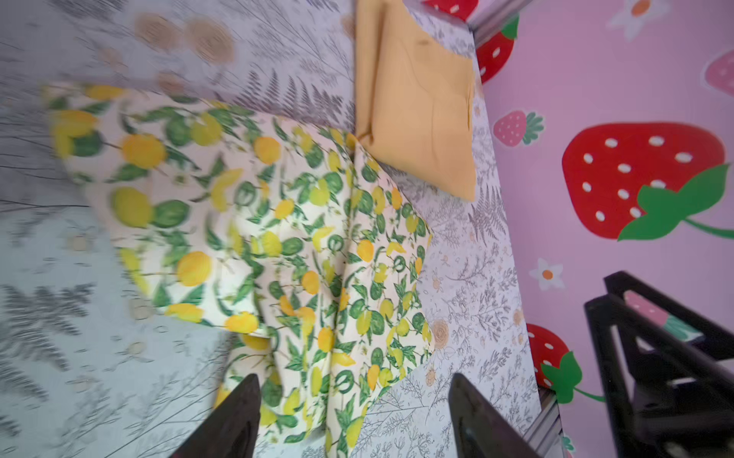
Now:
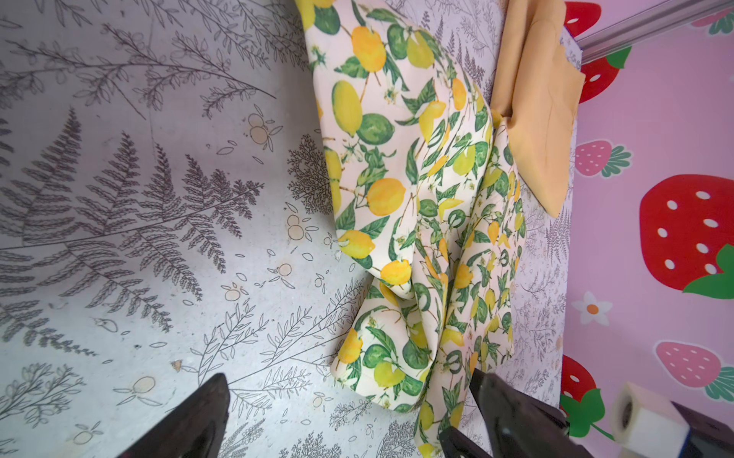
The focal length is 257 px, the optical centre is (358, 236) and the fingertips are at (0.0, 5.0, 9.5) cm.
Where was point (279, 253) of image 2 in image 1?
[126, 336]
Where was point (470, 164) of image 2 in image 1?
[326, 194]
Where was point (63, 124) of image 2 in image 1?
out of view
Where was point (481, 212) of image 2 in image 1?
[351, 233]
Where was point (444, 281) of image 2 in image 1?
[309, 312]
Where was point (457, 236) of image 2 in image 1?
[343, 257]
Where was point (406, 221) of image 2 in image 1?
[228, 280]
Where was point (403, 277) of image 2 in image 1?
[250, 325]
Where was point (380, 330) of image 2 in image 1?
[244, 377]
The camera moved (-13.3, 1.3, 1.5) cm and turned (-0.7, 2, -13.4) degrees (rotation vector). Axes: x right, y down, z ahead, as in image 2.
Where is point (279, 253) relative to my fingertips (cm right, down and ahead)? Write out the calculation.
Same point in image 1: (126, 336)
Lens distortion: small
With the camera's turn undone = (126, 336) rotated by (0.7, -2, 13.4) degrees = (93, 277)
Parallax in x = 93 - 279 = -186 px
Pixels from centre = 93 - 358 = -265 px
Depth = (focal length · move right - pixels from centre · move ahead) / parallax = (257 · (-13.3) - (-265) · 1.5) / (-186) = (-3418.1 - (-397.5)) / (-186) = -3020.6 / (-186) = 16.2 cm
Right of the camera = (x - centre x) · depth / focal length = (279 - 358) · 16.2 / 257 = -5.0 cm
Down from the camera = (y - centre y) · depth / focal length = (253 - 236) · 16.2 / 257 = 1.1 cm
From the fingertips = (right, down, depth) - fingertips = (-5.0, 1.1, 16.2) - (0.0, 5.0, 9.5) = (-5.0, -3.9, 6.7) cm
If I closed now, would that point be between the fingertips? no
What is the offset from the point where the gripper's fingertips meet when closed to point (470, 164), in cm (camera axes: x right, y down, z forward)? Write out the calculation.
Same point in image 1: (326, 194)
Lens distortion: small
With the camera's turn undone = (326, 194) rotated by (0.7, -2, 13.4) degrees = (328, 183)
Parallax in x = 328 - 470 = -142 px
Pixels from centre = 328 - 358 = -30 px
Depth = (focal length · move right - pixels from centre · move ahead) / parallax = (257 · (-13.3) - (-30) · 1.5) / (-142) = (-3418.1 - (-45)) / (-142) = -3373.1 / (-142) = 23.8 cm
Right of the camera ≈ 10.4 cm
Down from the camera ≈ -6.3 cm
From the fingertips = (right, down, depth) - fingertips = (10.4, -6.3, 23.8) - (0.0, 5.0, 9.5) = (10.4, -11.3, 14.3) cm
If I closed now, would that point be between the fingertips? no
